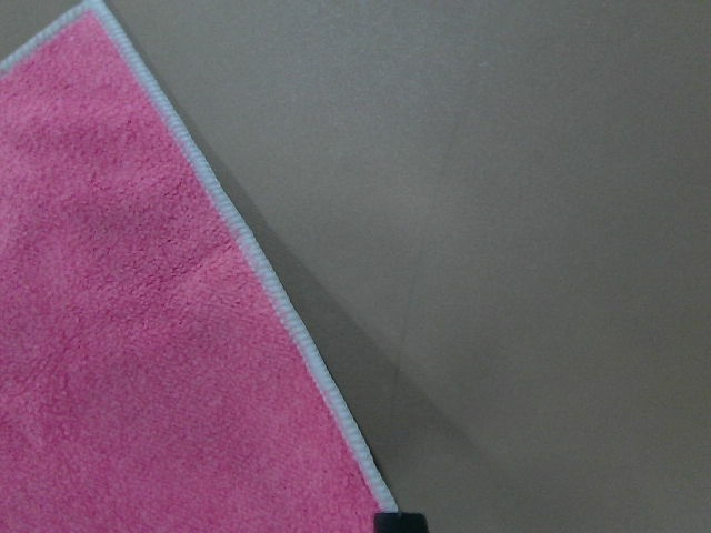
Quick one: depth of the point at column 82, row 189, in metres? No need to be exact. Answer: 0.21 metres.
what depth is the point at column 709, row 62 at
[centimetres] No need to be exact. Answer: 17 centimetres.
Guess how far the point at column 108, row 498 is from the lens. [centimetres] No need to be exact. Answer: 19 centimetres.
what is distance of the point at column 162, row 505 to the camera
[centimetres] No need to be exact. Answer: 19 centimetres.
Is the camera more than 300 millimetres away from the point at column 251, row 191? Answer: No.
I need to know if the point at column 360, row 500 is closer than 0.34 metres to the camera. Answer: Yes.
